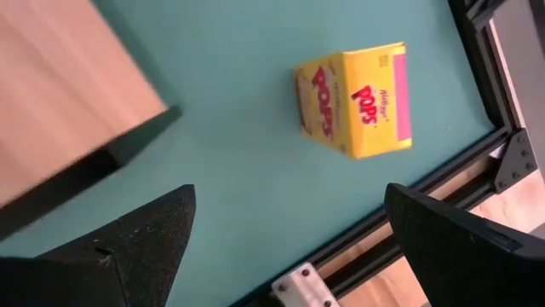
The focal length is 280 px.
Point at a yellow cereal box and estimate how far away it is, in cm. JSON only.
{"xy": [358, 102], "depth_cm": 17.3}
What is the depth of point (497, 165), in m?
0.345
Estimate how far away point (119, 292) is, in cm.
6.2
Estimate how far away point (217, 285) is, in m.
0.320
